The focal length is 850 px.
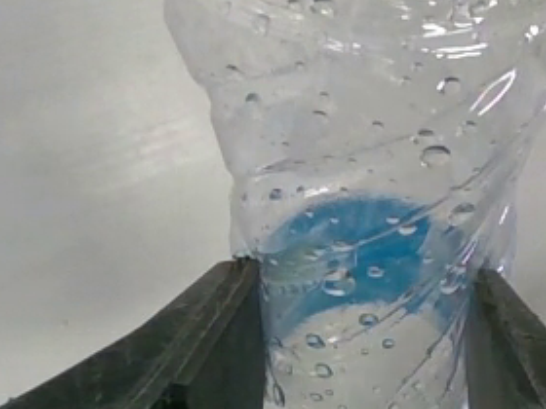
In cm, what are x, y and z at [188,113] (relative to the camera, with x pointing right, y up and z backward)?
(-3.0, 3.4, -32.3)

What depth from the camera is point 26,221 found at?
0.942ft

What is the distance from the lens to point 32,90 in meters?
0.28

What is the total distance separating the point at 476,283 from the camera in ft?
0.41

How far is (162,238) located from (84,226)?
0.03 meters

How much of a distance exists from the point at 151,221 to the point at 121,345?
21.7cm

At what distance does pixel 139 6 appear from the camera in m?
0.30

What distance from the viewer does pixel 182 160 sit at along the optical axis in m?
0.33

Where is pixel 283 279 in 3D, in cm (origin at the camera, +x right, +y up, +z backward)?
(0.2, -1.1, -12.9)

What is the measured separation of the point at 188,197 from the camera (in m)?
0.33

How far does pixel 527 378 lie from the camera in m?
0.09

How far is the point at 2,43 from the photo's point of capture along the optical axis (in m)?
0.27

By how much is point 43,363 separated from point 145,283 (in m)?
0.04

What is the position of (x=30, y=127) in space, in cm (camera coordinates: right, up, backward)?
(-7.6, 2.5, -28.1)

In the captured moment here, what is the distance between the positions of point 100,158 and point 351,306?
0.19m

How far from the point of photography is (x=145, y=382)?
0.305 feet
